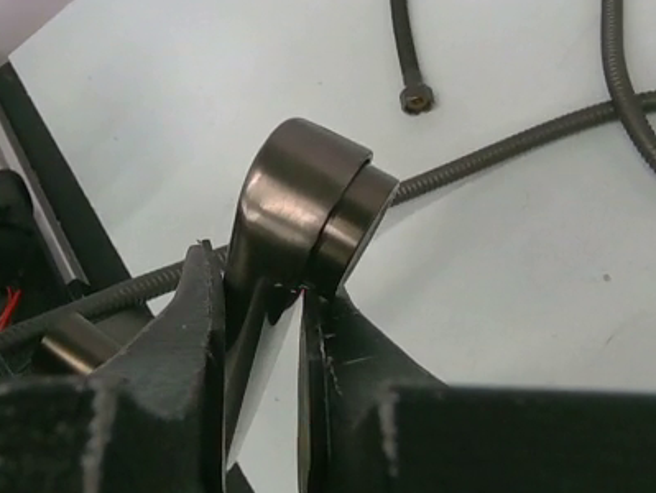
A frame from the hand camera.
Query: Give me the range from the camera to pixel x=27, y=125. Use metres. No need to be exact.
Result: 0.62 metres
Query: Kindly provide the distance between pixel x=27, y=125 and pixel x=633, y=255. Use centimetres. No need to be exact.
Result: 55 centimetres
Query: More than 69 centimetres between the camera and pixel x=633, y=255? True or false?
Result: false
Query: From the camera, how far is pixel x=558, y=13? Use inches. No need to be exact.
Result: 19 inches
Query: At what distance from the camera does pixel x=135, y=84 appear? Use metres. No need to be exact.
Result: 0.58 metres
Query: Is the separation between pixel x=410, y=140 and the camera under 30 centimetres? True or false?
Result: false
